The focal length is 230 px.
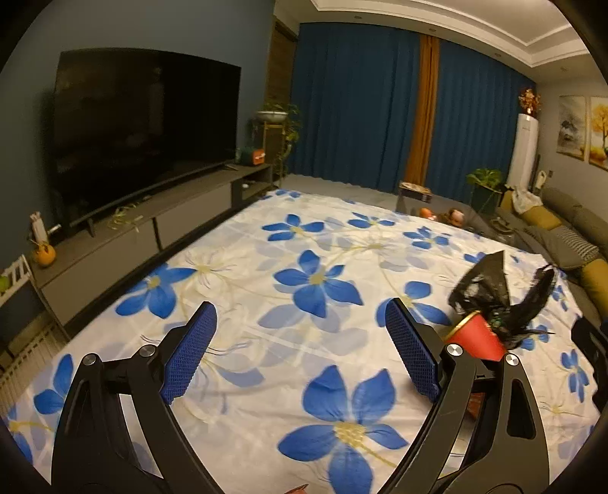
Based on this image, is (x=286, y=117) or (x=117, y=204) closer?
(x=117, y=204)

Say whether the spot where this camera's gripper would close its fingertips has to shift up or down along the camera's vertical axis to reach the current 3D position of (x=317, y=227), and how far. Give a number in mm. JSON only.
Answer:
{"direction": "up", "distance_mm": 60}

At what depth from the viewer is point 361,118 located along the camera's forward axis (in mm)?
2707

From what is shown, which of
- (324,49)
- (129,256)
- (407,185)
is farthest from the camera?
(324,49)

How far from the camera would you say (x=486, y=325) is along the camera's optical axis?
0.442ft

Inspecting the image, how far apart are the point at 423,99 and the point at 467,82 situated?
2.559 ft

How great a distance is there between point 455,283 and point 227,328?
0.992ft

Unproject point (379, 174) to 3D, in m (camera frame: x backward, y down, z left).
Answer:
(-2.969, -0.921, -1.072)

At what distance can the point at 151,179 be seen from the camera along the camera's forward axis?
111.4 centimetres

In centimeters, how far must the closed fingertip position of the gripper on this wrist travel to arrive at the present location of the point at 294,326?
8.9

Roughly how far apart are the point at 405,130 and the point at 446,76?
1068 mm

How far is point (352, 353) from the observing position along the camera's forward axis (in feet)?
0.60

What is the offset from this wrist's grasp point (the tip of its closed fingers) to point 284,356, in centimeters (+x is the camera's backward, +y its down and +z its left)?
(-4.7, 6.1, 1.4)

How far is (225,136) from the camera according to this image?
5.302 ft

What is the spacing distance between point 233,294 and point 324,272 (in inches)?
4.51

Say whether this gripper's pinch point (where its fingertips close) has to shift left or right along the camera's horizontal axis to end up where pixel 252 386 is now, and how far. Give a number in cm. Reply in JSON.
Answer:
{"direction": "left", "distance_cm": 3.7}

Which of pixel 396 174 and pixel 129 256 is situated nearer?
pixel 129 256

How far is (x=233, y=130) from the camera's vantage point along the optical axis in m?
1.69

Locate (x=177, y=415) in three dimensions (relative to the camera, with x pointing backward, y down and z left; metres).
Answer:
(-0.113, 0.125, 0.089)

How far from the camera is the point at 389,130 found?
266.3 centimetres

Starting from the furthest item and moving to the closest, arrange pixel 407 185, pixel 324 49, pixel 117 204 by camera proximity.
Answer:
pixel 324 49 → pixel 407 185 → pixel 117 204

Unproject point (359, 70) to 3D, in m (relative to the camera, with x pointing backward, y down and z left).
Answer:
(-2.404, -2.288, -0.779)

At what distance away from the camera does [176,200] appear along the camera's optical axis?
44.96 inches

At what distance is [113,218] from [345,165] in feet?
9.37

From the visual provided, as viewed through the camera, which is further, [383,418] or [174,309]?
[174,309]

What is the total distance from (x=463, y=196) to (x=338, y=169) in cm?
186.2

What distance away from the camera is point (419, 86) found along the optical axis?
7.303ft
